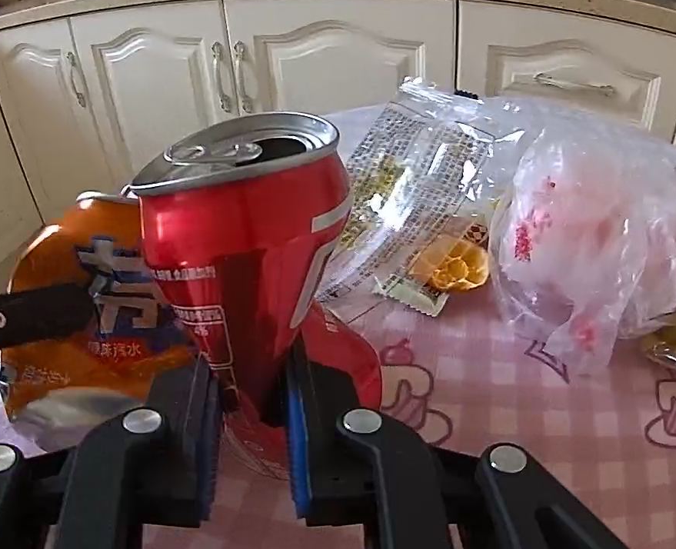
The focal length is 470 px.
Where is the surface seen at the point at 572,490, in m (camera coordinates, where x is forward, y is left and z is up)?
(0.152, -0.092, -0.083)

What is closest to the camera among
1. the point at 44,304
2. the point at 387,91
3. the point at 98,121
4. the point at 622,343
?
the point at 44,304

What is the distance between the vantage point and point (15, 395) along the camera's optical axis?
0.134 m

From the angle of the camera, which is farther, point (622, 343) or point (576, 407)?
point (622, 343)

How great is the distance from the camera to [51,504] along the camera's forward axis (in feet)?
0.211

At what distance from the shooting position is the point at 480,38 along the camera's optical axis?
2.104 ft

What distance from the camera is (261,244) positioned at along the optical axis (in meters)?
0.093

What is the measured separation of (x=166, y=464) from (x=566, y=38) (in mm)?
751

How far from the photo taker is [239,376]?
9.9 centimetres

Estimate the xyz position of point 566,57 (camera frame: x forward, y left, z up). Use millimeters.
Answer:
(617, -367, 313)

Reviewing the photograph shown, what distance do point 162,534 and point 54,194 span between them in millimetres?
1365

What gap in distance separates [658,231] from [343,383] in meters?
0.151

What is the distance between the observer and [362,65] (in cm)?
72.9

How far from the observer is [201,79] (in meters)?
0.829

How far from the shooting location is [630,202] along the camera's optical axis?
0.168 metres

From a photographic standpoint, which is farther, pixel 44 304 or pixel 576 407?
pixel 576 407

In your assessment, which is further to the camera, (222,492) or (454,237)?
(454,237)

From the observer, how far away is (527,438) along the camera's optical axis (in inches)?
6.72

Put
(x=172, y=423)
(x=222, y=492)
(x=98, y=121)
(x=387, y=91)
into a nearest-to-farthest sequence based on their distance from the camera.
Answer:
(x=172, y=423) → (x=222, y=492) → (x=387, y=91) → (x=98, y=121)

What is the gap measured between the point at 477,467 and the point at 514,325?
145 mm

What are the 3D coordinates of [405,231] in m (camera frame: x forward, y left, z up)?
(0.243, -0.035, 0.022)

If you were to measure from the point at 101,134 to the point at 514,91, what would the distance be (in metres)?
0.910

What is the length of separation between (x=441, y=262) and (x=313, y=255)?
14.4 cm
